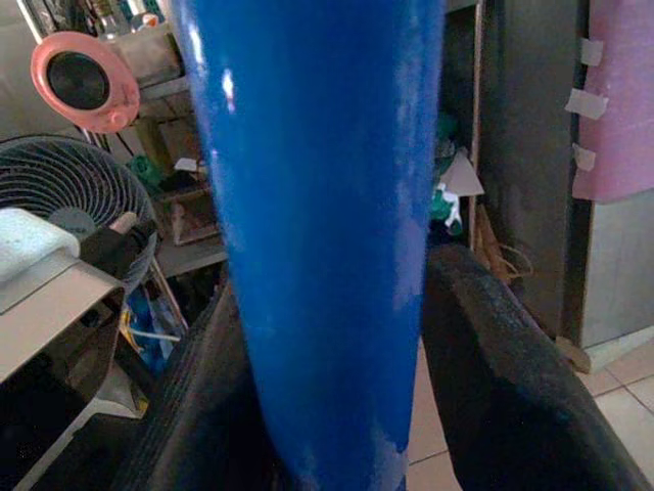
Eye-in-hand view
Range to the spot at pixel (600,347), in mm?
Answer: Depth: 876 mm.
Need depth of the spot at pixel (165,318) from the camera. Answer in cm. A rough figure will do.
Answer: Somewhere near 98 cm.
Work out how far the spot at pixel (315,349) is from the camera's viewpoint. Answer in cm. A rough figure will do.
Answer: Close to 5 cm.
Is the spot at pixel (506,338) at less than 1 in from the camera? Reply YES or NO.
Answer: NO.
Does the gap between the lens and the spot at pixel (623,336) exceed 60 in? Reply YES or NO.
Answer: NO.
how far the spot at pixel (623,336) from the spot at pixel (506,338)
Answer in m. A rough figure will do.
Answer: I'd say 1.04 m.
